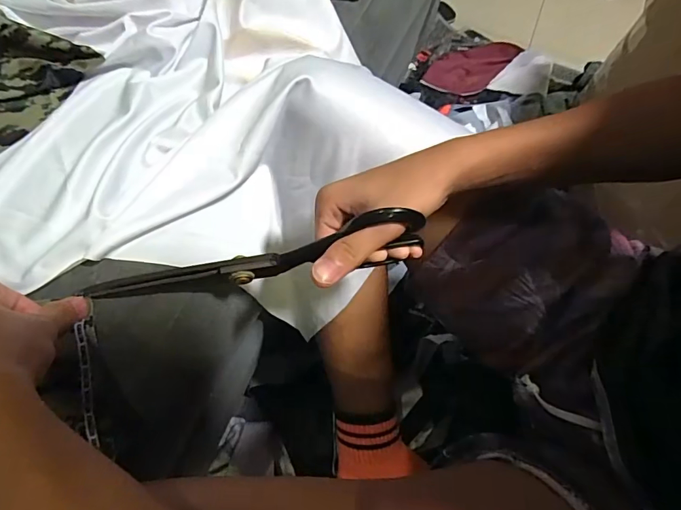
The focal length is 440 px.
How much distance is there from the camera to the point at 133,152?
356 mm

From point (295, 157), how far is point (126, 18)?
20.5 centimetres

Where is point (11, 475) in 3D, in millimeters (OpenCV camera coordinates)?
(-121, 81, 151)

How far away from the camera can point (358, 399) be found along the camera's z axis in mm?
463

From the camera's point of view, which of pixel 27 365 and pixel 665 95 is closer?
pixel 27 365

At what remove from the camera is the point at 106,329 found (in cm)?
29.0

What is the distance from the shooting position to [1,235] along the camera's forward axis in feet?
1.009

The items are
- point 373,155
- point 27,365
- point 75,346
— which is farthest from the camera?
point 373,155

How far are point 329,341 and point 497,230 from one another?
0.193 m

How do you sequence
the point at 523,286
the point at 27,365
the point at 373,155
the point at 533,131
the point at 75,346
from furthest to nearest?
the point at 523,286 → the point at 373,155 → the point at 533,131 → the point at 75,346 → the point at 27,365

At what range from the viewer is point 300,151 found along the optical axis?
0.377 m

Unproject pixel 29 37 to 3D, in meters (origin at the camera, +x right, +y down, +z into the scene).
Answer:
(-0.287, -0.201, 0.380)

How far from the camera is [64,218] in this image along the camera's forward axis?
319 mm

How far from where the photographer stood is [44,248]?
30.7 centimetres

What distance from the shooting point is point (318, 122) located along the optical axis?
358mm

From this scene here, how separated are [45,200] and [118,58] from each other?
155 mm

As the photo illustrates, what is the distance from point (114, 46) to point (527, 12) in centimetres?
157.2

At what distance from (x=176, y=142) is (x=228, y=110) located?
0.174 feet

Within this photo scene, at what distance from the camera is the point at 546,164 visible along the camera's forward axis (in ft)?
1.077

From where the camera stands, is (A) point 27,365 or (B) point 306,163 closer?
(A) point 27,365

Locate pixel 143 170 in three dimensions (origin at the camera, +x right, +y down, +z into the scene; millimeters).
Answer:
(-163, -70, 348)

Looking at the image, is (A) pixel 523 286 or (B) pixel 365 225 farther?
(A) pixel 523 286

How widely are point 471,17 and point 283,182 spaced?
4.853 ft
